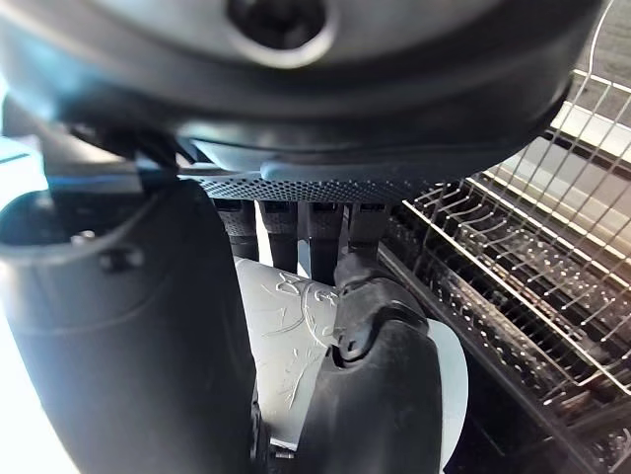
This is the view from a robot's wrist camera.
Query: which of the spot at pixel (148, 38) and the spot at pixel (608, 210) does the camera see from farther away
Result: the spot at pixel (608, 210)
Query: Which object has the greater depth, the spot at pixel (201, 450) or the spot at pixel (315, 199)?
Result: the spot at pixel (315, 199)
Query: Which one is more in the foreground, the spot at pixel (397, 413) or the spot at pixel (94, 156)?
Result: the spot at pixel (94, 156)
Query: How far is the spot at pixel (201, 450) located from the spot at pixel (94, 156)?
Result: 6 cm
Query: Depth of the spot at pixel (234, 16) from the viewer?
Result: 4 cm
